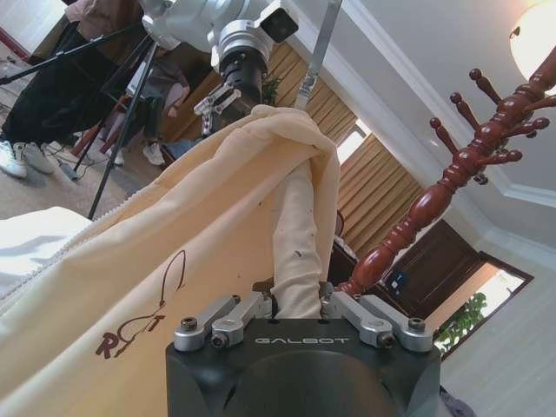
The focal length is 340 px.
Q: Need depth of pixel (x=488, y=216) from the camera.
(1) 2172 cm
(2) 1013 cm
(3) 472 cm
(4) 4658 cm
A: 3
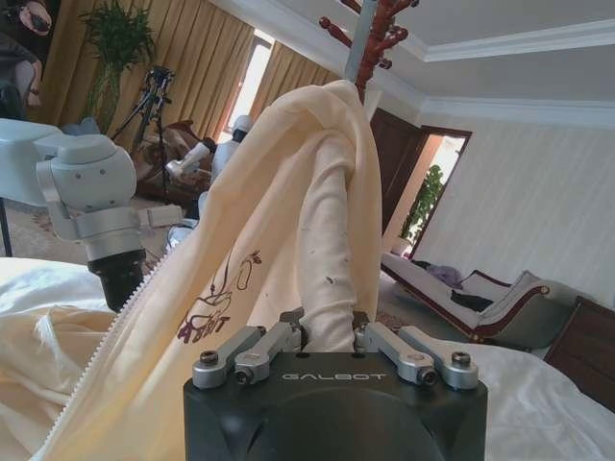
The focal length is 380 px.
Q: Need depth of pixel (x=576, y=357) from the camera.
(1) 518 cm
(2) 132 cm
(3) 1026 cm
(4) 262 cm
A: 4
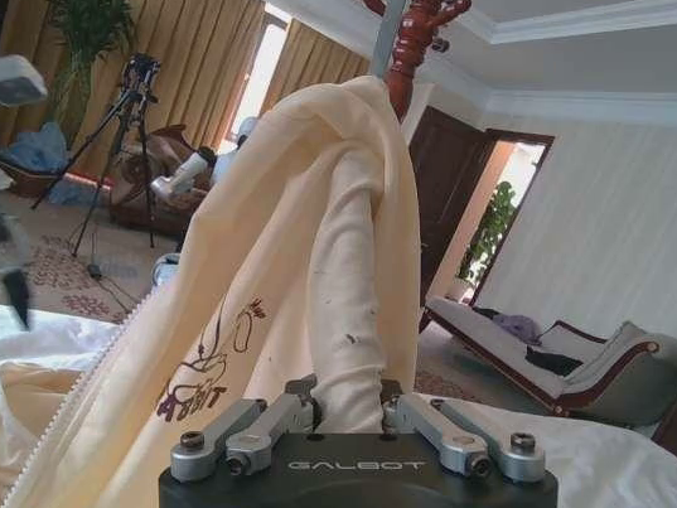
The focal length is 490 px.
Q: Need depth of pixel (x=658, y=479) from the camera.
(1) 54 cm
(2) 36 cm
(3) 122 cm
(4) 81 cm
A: 3
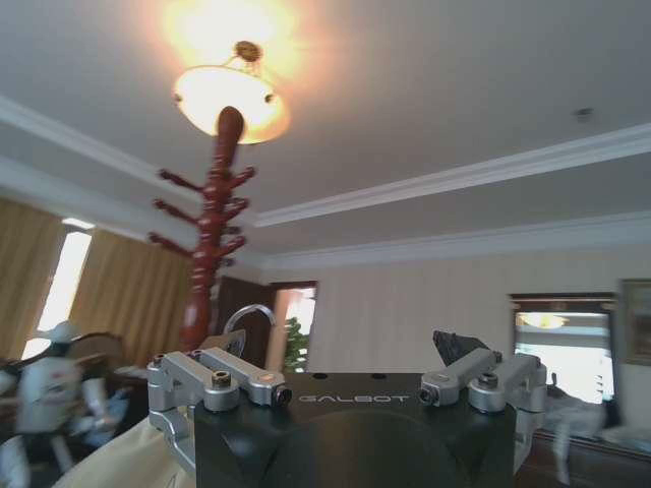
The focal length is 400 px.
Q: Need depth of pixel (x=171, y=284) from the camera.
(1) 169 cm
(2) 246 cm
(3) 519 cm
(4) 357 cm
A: 3
